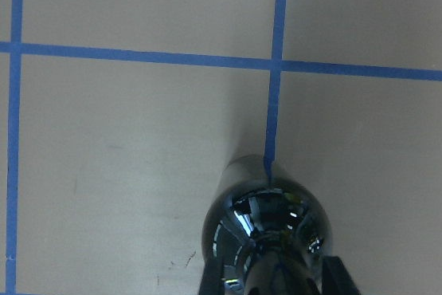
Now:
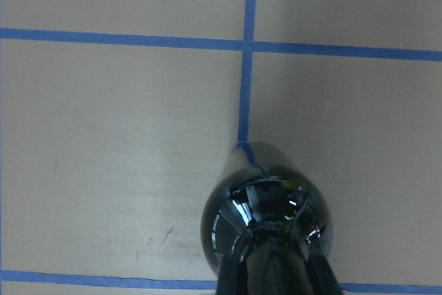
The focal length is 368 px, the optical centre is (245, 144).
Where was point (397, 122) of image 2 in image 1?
[428, 144]
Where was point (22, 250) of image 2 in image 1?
[38, 273]
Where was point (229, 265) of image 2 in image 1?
on the gripper
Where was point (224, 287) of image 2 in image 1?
on the gripper
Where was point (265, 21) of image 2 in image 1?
[294, 40]
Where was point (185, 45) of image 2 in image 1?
[211, 63]
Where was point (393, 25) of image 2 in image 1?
[425, 45]
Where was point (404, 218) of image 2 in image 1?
[435, 244]
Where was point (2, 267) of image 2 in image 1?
[17, 290]
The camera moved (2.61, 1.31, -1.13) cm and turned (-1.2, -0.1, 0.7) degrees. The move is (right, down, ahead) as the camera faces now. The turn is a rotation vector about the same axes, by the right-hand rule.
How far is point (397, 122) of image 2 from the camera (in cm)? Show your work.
In image 1: (428, 144)
Lens distortion: small
With the camera's turn undone = (428, 144) rotated by (1.2, 0.1, -0.7) degrees = (429, 134)
Disparity in x = 429 - 397 = 32 px
Pixels from centre = 429 - 245 = 184 px
Depth = (focal length * move right - pixels from centre * move ahead) / disparity = (368 * 2.61 - 184 * (-1.13)) / 32 = (960.48 - (-207.92)) / 32 = 1168.4 / 32 = 36.5 cm
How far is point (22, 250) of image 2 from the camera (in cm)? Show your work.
In image 1: (38, 273)
Lens distortion: small
With the camera's turn undone = (38, 273) rotated by (1.2, 0.1, -0.7) degrees = (42, 267)
Disparity in x = 42 - 22 = 20 px
Pixels from centre = 42 - 245 = -203 px
Depth = (focal length * move right - pixels from centre * move ahead) / disparity = (368 * 2.61 - (-203) * (-1.13)) / 20 = (960.48 - 229.39) / 20 = 731.09 / 20 = 36.6 cm
